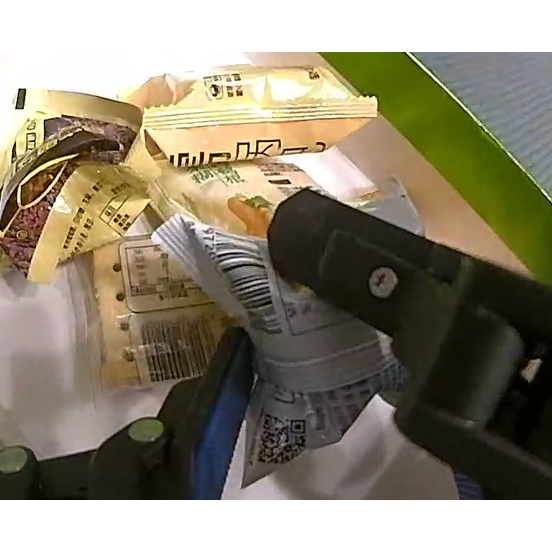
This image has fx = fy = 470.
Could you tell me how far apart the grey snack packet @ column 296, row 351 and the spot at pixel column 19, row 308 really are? Around 119 millimetres.
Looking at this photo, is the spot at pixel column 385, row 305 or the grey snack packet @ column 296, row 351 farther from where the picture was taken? The grey snack packet @ column 296, row 351.
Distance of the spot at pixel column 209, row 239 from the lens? Around 110 millimetres.
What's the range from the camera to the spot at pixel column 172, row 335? Around 157 millimetres.
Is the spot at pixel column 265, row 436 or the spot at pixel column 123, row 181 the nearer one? The spot at pixel column 265, row 436.
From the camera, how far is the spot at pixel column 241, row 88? Around 151 millimetres.
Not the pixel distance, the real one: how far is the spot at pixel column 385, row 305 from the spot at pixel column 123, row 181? Around 116 millimetres.
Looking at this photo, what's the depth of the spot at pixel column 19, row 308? Around 161 millimetres.
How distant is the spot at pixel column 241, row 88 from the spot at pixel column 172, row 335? Around 86 millimetres.
